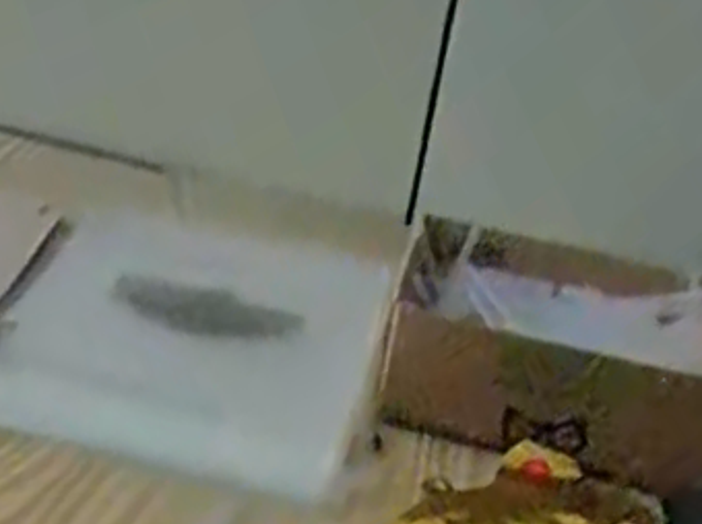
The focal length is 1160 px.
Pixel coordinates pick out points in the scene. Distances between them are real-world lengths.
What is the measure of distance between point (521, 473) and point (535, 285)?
0.14 meters

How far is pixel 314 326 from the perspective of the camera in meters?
0.70

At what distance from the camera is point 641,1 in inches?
31.60

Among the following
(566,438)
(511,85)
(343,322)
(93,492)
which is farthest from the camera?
(511,85)

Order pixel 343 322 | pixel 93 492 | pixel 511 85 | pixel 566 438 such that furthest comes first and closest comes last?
1. pixel 511 85
2. pixel 343 322
3. pixel 566 438
4. pixel 93 492

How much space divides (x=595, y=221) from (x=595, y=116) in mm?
89

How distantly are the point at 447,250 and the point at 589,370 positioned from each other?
14.6cm

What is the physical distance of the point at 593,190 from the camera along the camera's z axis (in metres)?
0.88

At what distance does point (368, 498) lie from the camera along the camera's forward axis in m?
0.58

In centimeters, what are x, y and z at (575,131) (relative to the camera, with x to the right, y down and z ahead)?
(15.8, -9.3, 84.1)

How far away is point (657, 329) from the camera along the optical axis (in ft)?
2.16

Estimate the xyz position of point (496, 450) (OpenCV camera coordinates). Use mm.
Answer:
(76, 100, 628)

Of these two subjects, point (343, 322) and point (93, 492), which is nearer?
point (93, 492)

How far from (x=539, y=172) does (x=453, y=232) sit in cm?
15.8

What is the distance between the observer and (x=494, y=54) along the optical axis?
2.694 feet

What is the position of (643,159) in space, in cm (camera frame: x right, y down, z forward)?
(21.1, -7.4, 86.4)

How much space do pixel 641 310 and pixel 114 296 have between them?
0.31 m

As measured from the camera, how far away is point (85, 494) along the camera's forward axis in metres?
0.55

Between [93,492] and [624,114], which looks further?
[624,114]

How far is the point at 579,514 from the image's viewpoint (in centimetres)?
58.9

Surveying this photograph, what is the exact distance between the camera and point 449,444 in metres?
0.63

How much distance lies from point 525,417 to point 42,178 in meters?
0.41

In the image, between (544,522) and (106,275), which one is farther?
(106,275)
